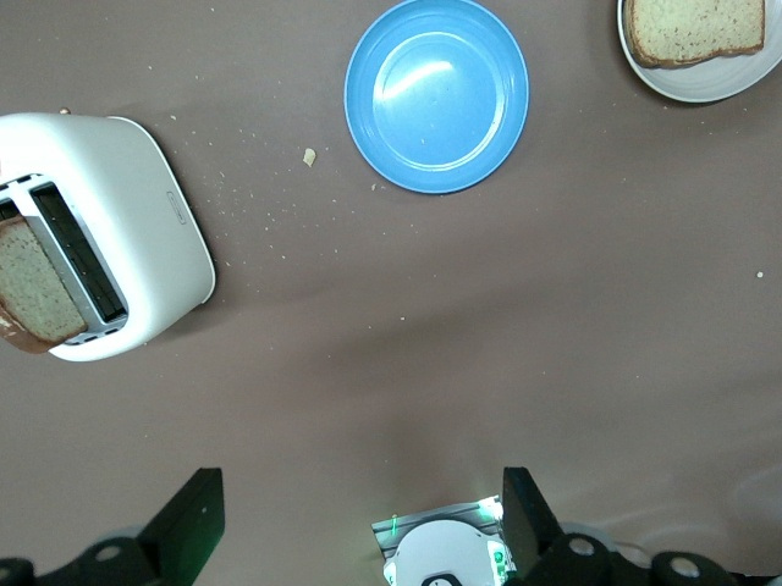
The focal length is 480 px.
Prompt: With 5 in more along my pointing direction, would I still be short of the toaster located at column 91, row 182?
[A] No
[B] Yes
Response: B

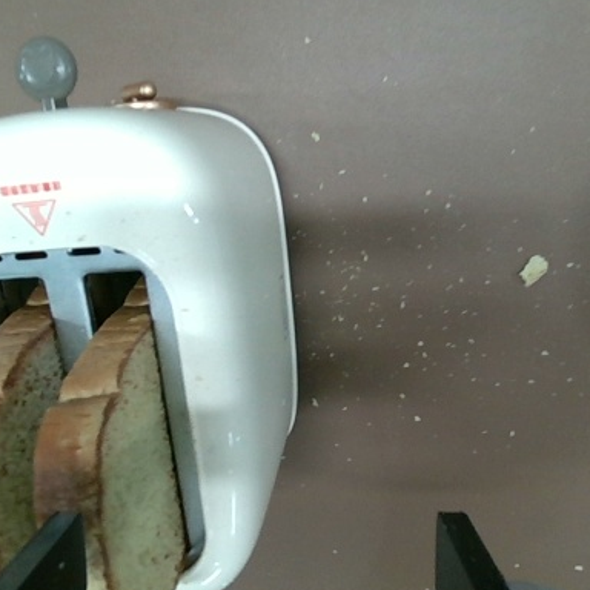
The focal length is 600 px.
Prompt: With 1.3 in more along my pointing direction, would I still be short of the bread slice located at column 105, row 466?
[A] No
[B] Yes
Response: A

